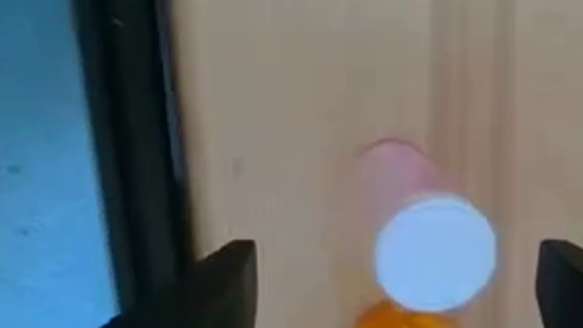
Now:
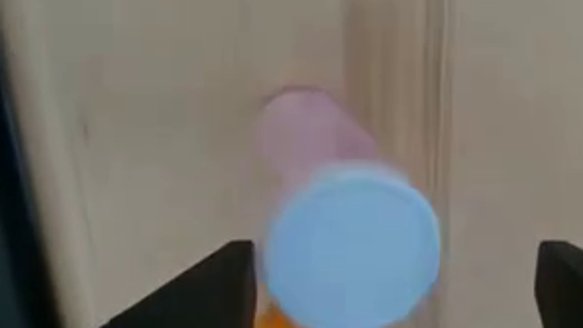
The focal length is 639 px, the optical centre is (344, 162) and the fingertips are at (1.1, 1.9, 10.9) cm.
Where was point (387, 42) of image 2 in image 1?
[461, 105]
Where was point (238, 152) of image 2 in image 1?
[345, 187]
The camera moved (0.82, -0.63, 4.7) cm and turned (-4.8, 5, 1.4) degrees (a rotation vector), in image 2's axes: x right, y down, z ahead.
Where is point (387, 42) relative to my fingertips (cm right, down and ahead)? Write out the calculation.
In image 1: (461, 105)
Lens distortion: small
Without the rotation = (461, 105) rotated by (4.8, -5, -1.4) degrees = (403, 49)
Disparity in x = 403 − 387 = 16 px
Pixels from centre = 403 − 344 = 59 px
Depth = (focal length × move right − pixels from centre × move ahead) / disparity = (639 × 0.82 − 59 × 4.7) / 16 = (523.98 − 277.3) / 16 = 246.68 / 16 = 15.4 cm
Right of the camera = (x − centre x) × depth / focal length = (387 − 344) × 15.4 / 639 = 1.0 cm
Down from the camera = (y − centre y) × depth / focal length = (42 − 162) × 15.4 / 639 = -2.9 cm
Offset = (right, down, depth) − fingertips = (1.0, -2.9, 15.4) − (1.1, 1.9, 10.9) = (-0.1, -4.8, 4.5) cm
Would the fingertips close on that exact spot? no
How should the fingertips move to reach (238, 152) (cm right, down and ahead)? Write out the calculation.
In image 1: (345, 187)
Lens distortion: small
Without the rotation = (345, 187) rotated by (4.8, -5, -1.4) degrees = (289, 134)
Disparity in x = 289 − 238 = 51 px
Pixels from centre = 289 − 344 = -55 px
Depth = (focal length × move right − pixels from centre × move ahead) / disparity = (639 × 0.82 − (-55) × 4.7) / 51 = (523.98 − (-258.5)) / 51 = 782.48 / 51 = 15.3 cm
Right of the camera = (x − centre x) × depth / focal length = (238 − 344) × 15.3 / 639 = -2.5 cm
Down from the camera = (y − centre y) × depth / focal length = (152 − 162) × 15.3 / 639 = -0.2 cm
Offset = (right, down, depth) − fingertips = (-2.5, -0.2, 15.3) − (1.1, 1.9, 10.9) = (-3.6, -2.1, 4.4) cm
Would the fingertips close on that exact spot? no
